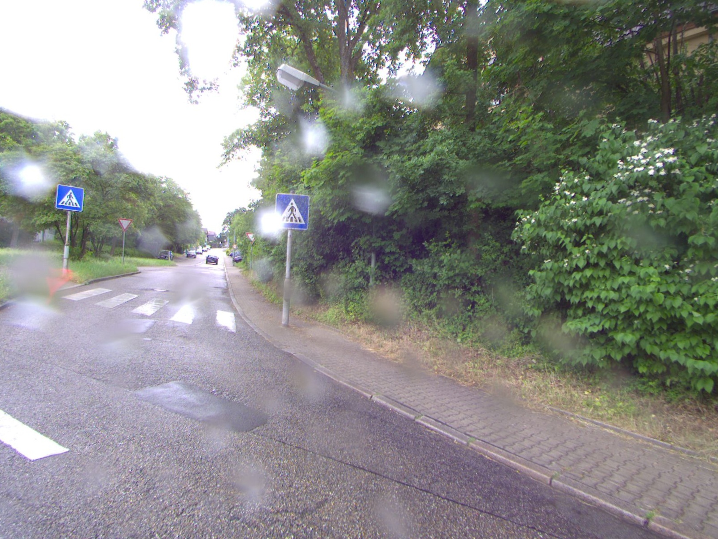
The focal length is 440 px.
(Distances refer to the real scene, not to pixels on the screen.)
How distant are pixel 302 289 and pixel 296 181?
3241 mm

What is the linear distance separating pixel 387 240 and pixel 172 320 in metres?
5.44

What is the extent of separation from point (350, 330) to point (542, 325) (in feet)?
14.1

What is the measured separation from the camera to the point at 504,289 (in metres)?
8.38

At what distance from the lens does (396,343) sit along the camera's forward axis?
8.86 metres

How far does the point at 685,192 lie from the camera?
5.25 metres

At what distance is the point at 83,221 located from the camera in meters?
20.6

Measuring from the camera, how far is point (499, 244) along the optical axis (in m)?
8.19

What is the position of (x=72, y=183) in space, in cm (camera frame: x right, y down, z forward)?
(-1138, -326, 1713)

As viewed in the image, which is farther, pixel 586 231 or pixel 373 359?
pixel 373 359

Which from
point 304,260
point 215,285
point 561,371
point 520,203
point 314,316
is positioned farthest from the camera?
point 215,285

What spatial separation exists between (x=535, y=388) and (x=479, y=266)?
3.11 meters

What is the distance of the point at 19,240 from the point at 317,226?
46.0 metres

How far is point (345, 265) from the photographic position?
12176mm

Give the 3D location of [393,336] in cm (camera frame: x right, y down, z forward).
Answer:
(71, 135, 933)

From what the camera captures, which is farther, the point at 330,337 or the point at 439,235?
the point at 439,235

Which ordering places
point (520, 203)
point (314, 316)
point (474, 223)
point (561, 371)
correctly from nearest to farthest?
1. point (561, 371)
2. point (520, 203)
3. point (474, 223)
4. point (314, 316)

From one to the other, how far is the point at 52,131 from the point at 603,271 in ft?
147

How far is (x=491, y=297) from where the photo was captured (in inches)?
338

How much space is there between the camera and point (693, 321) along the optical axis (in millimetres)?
5235

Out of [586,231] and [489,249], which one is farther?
[489,249]

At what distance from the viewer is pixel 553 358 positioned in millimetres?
7215

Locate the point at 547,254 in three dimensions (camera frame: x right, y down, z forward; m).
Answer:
(2.79, -0.22, 6.72)
